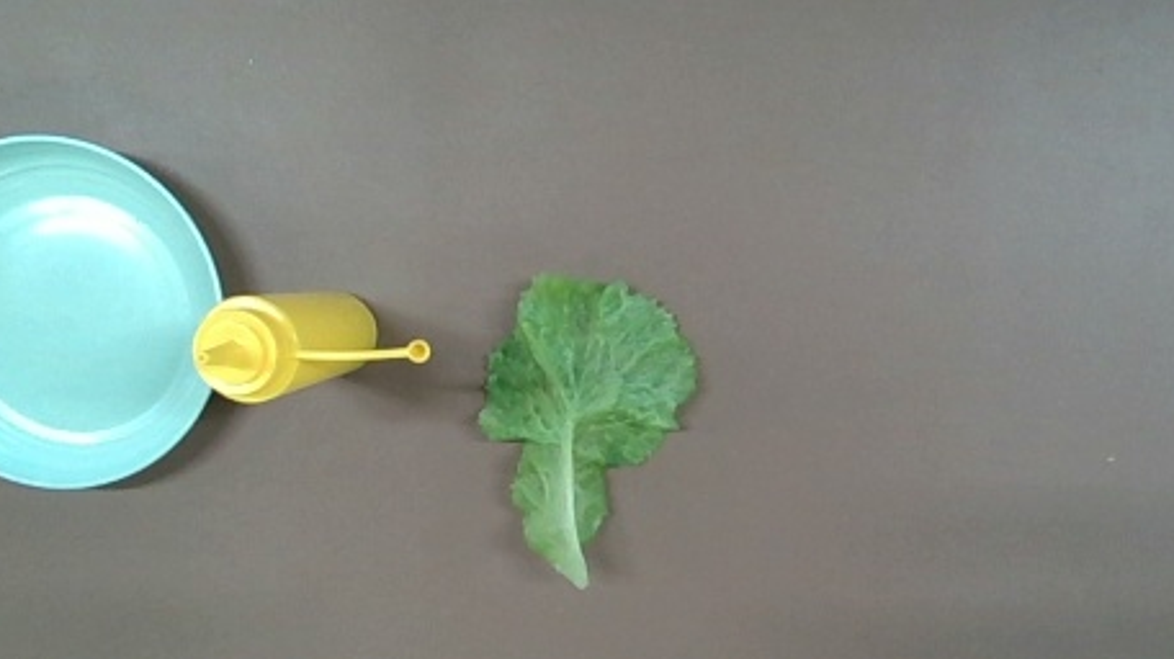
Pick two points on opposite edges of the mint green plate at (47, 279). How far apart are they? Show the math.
Physical span ≈ 19.7 cm
Edges: (23, 482), (67, 140)
Span in pixels = √((67 − 23)² + (482 − 140)²) = 345 px
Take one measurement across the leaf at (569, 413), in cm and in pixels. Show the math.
Physical span ≈ 14.1 cm
Edges: (516, 504), (640, 294)
Span in pixels = √((640 − 516)² + (504 − 294)²) = 244 px
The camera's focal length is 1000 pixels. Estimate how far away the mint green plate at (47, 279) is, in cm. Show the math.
Depth = focal length × physical span ÷ span in pixels = 1000 × 19.7 ÷ 345 = 57.1 cm
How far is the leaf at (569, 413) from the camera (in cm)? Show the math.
Depth = focal length × physical span ÷ span in pixels = 1000 × 14.1 ÷ 244 = 57.8 cm
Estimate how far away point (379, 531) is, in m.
0.598
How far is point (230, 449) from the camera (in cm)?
59.3
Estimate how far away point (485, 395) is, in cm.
58.4
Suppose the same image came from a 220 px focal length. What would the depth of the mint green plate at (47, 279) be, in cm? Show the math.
Depth = focal length × physical span ÷ span in pixels = 220 × 19.7 ÷ 345 = 12.6 cm
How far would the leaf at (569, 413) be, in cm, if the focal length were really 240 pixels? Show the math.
Depth = focal length × physical span ÷ span in pixels = 240 × 14.1 ÷ 244 = 13.9 cm
